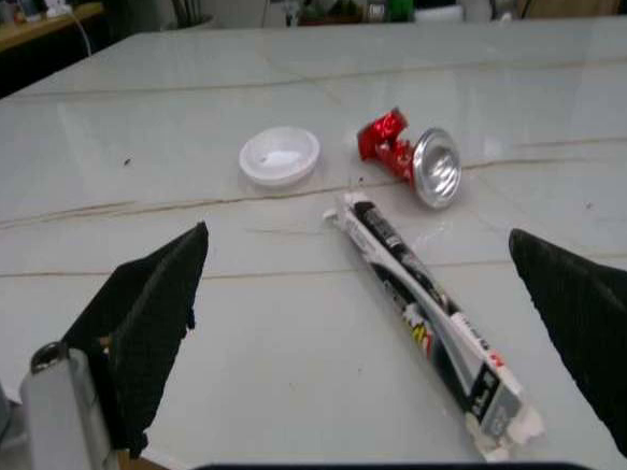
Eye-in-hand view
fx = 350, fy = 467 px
The estimated depth of point 96,76 from the camera is 29.6 inches.
The depth of point 587,84 exceeds that of the long packet @ 426,318 by 9.6 inches.
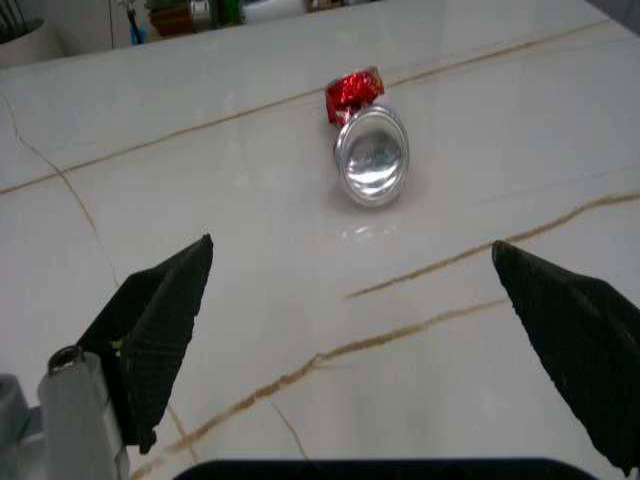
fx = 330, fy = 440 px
The estimated depth of point 359,381 from the camera is 7.1 inches.
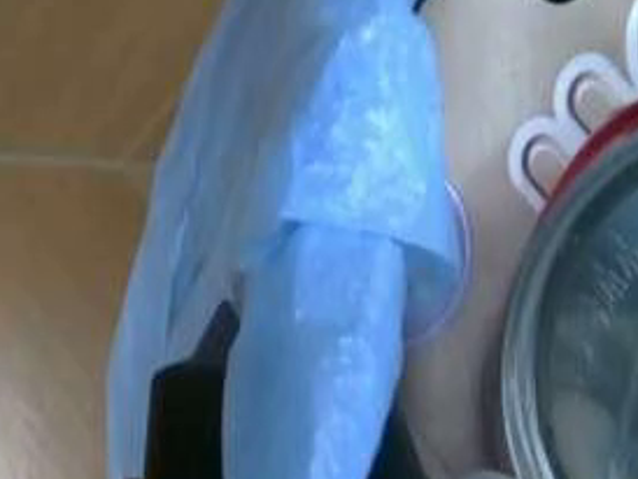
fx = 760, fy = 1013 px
The estimated depth of point 52,294 from the camera is 12.1 inches.
